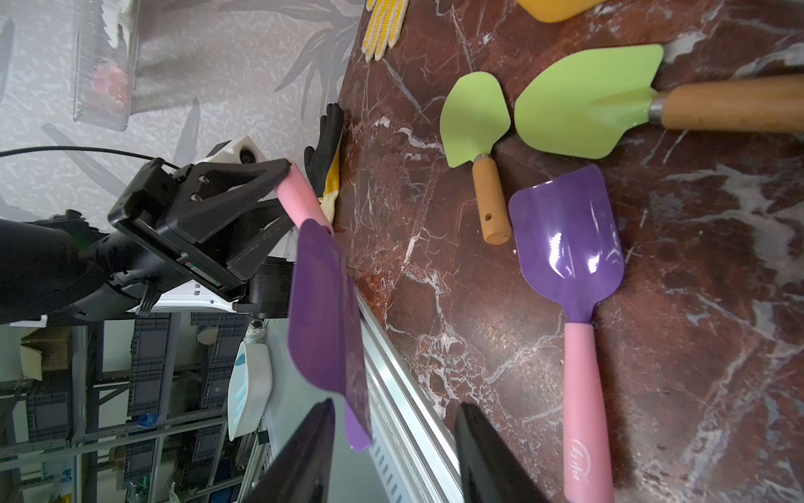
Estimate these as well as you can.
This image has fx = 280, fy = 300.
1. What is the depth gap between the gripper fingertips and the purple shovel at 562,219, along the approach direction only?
13.5 cm
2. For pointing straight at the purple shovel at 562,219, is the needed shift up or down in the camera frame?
up
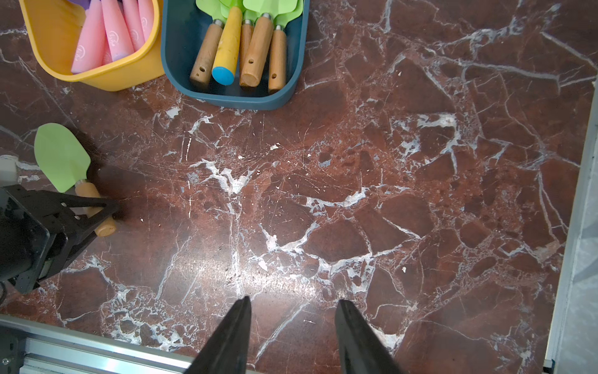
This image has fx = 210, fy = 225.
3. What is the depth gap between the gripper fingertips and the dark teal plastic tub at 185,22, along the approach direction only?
26.8 cm
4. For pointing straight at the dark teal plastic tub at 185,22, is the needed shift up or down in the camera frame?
up
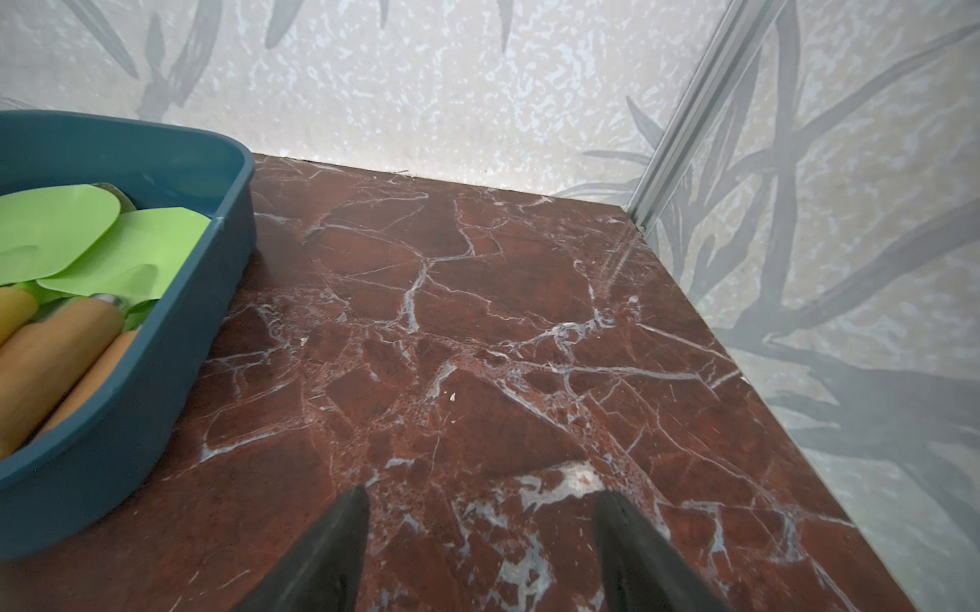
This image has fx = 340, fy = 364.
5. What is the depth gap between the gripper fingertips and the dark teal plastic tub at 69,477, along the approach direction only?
1.5 cm
